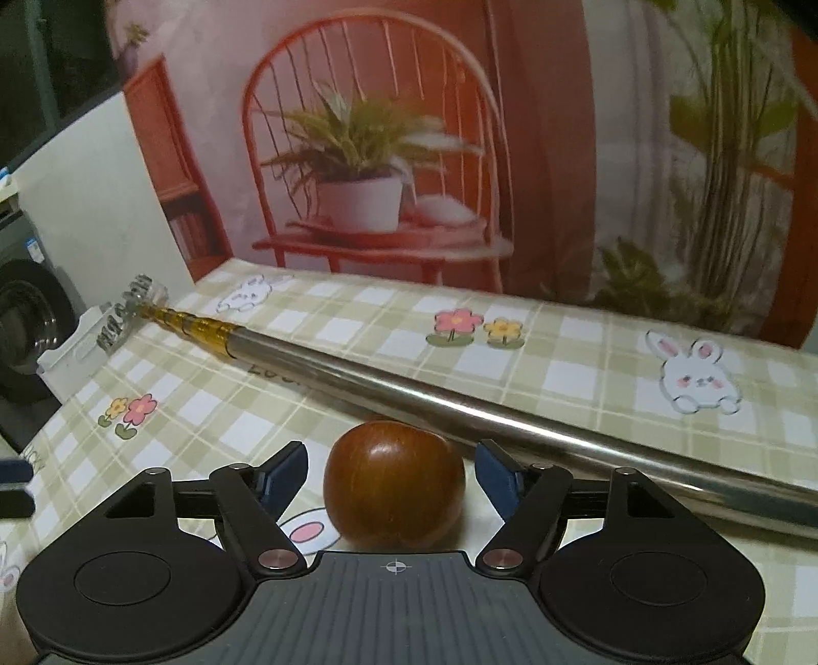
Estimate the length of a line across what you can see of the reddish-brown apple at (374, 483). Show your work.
Actual size ≈ 6.3 cm
Edges: (323, 481), (465, 489)
Apparent size = √((465 − 323)² + (489 − 481)²) = 142 px
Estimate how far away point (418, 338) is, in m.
0.304
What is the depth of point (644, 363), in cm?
23.6
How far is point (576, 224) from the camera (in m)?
0.419
